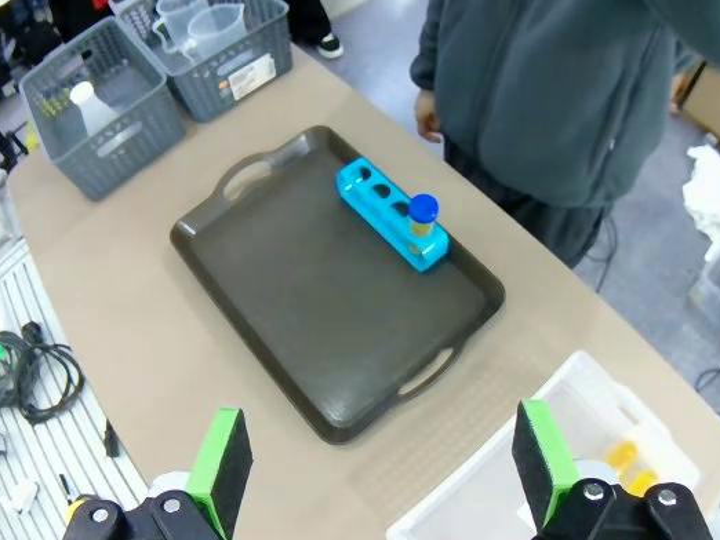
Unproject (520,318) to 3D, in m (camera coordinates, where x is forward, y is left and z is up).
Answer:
(0.605, -0.201, -0.061)

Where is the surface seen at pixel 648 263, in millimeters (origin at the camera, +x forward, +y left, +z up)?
(1601, -1040, 24)

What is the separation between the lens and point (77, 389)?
747 millimetres

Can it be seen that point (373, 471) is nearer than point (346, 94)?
Yes

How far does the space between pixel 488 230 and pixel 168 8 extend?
0.716m

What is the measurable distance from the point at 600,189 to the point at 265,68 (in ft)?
1.856

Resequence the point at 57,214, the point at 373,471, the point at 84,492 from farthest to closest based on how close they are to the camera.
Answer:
1. the point at 57,214
2. the point at 84,492
3. the point at 373,471

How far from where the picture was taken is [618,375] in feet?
1.834

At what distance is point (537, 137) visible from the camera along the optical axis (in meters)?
0.609

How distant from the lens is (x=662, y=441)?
459 millimetres

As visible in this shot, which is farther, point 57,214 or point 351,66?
point 351,66

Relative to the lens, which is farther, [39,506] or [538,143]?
[39,506]

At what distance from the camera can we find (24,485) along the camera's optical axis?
65.6 centimetres

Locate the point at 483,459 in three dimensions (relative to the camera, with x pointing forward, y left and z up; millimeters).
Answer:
(518, -136, -211)

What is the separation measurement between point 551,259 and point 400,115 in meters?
1.444

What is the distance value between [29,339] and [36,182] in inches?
11.44

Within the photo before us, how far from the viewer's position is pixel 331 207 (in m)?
0.696

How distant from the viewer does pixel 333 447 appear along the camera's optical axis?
559mm

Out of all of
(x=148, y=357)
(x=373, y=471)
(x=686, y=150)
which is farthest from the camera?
(x=686, y=150)

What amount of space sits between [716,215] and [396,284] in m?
1.693

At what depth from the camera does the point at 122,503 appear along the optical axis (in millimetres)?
665

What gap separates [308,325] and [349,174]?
0.205 meters

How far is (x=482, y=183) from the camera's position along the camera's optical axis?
0.821 m
